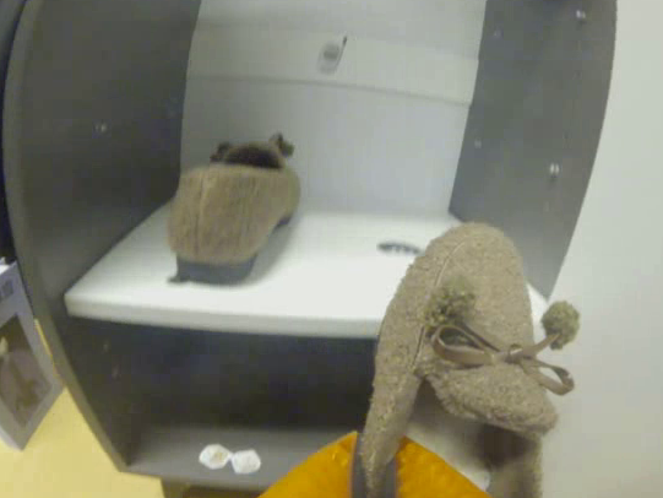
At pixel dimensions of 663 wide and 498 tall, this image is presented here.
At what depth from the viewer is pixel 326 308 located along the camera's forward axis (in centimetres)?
25.2

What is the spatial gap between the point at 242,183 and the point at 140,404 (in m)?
0.259

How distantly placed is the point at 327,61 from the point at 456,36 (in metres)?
0.142

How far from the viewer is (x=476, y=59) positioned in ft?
1.232

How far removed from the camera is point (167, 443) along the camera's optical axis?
1.014 ft

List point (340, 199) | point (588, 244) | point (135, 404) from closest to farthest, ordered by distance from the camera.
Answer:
point (588, 244) < point (135, 404) < point (340, 199)

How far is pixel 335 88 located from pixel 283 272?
0.758 feet

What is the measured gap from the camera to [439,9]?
348 mm

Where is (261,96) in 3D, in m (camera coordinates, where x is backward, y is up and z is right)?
(-0.387, 0.182, -0.075)

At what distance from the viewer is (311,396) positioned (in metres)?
0.402

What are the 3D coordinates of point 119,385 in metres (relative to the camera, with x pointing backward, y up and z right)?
(-0.296, -0.129, -0.188)

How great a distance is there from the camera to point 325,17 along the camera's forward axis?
1.161ft

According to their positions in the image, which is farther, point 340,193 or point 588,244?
point 340,193

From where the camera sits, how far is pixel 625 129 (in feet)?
0.605

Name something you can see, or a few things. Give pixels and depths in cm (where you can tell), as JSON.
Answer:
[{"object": "fuzzy tan slipper", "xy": [457, 347]}, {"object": "white shelf", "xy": [318, 285], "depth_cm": 28.0}]

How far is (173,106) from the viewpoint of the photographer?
0.376m

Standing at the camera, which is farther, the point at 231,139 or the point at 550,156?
the point at 231,139

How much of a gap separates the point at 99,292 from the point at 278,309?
125mm
